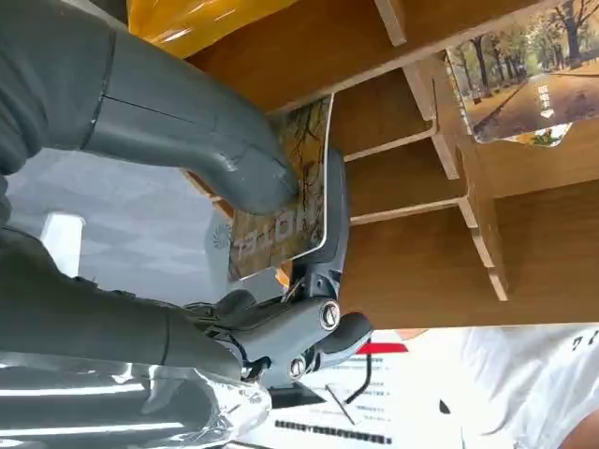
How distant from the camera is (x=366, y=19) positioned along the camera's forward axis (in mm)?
118

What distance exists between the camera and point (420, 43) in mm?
105

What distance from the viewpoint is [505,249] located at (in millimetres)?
186

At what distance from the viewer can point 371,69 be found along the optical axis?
0.370 ft

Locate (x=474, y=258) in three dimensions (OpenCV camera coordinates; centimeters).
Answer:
(8.3, 1.6, 19.5)

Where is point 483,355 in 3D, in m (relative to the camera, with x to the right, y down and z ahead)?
(0.293, 0.210, 0.649)

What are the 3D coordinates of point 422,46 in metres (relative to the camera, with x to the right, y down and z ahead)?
(0.031, -0.046, 0.104)

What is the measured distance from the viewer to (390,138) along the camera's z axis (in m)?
0.131

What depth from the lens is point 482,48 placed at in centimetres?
14.1

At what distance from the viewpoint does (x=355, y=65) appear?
11.6 centimetres

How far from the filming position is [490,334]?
658 millimetres

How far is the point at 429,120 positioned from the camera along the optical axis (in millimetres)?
124
